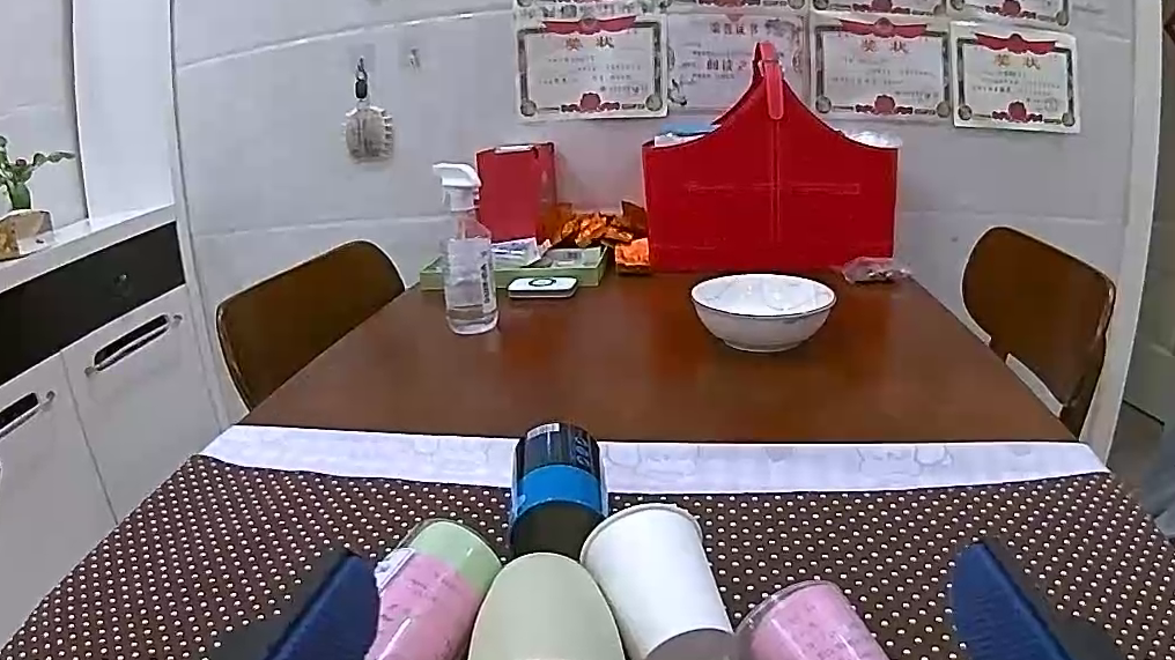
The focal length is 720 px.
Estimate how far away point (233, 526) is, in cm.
47.0
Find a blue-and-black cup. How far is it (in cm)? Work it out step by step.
Position in the image: (558, 486)
Opposite edges: (512, 488), (607, 490)
Apparent size = sqrt((607 - 512)**2 + (490 - 488)**2) = 95 px
True size ~ 6.0 cm
Distance = focal length * true size / apparent size = 720 * 6.0 / 95 = 45.5 cm
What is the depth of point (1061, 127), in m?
1.22
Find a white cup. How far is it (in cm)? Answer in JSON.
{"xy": [662, 595], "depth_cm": 34.4}
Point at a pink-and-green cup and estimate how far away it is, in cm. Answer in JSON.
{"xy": [413, 642], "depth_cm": 30.6}
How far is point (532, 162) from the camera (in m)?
1.18
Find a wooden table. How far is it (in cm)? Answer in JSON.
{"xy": [662, 376], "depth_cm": 74.8}
